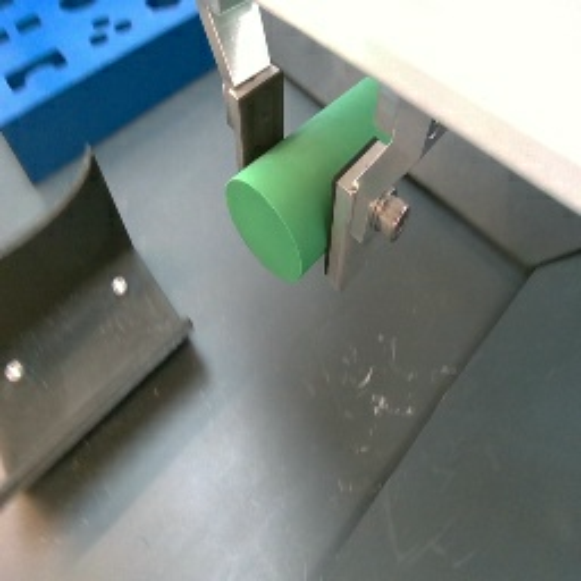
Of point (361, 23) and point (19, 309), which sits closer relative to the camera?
point (361, 23)

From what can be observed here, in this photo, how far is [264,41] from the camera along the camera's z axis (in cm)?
12.8

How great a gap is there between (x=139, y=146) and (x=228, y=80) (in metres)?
0.26

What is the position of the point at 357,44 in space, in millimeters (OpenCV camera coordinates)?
(15, -39, 74)

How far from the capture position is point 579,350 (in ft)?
0.60

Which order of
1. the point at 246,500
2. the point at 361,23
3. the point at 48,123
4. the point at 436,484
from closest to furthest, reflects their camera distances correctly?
the point at 361,23
the point at 436,484
the point at 246,500
the point at 48,123

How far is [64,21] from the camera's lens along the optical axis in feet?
1.19

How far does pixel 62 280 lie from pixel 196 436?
0.428 feet

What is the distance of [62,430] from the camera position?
18.7cm

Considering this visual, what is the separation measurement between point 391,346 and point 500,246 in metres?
0.11

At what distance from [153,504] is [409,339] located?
0.584 ft

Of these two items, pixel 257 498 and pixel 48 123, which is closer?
pixel 257 498

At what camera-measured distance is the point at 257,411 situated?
22.3cm

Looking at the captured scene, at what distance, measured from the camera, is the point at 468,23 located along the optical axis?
0.197ft

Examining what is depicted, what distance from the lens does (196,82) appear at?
1.278 feet

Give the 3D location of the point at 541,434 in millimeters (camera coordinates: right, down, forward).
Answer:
(120, 50, 163)

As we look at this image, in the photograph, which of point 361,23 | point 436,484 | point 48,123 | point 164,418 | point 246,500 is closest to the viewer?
point 361,23

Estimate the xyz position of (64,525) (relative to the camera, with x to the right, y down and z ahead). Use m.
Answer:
(-0.124, 0.100, 0.198)

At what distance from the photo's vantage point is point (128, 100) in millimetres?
351

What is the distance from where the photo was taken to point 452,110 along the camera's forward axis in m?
0.07

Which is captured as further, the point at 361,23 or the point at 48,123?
the point at 48,123

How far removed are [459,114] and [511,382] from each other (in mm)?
170

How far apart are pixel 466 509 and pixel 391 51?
15.4cm
